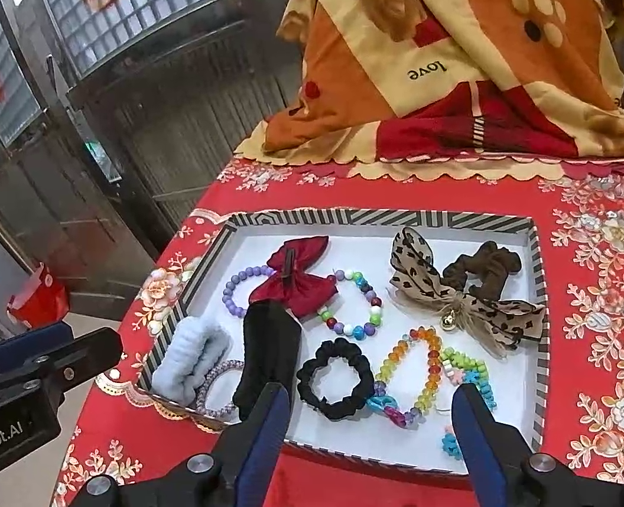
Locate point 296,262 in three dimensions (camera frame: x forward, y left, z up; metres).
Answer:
(0.360, 0.015, -0.008)

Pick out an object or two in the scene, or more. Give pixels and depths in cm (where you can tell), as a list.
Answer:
- red bow (296,282): 33.3 cm
- purple bead bracelet (237,288)
- striped-rim tray (539,294): 24.3 cm
- orange blanket (450,46): 45.3 cm

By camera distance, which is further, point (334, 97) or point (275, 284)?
point (334, 97)

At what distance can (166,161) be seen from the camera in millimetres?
1057

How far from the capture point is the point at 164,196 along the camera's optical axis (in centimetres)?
117.4

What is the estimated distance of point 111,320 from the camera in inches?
68.95

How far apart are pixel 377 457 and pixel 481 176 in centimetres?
33.9

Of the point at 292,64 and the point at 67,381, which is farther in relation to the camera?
the point at 292,64

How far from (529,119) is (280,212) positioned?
35.9 centimetres

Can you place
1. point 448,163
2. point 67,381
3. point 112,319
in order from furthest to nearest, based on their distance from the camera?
1. point 112,319
2. point 448,163
3. point 67,381

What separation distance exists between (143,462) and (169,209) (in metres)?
1.064

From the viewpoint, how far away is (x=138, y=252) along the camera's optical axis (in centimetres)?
131.9

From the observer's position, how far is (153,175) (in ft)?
3.663

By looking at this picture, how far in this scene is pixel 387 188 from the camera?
0.433 meters

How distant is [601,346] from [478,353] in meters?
0.109

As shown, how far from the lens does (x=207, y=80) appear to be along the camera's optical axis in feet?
2.624

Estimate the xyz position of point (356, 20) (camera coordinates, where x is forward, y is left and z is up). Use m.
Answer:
(0.478, -0.054, 0.363)

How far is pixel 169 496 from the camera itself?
63 mm
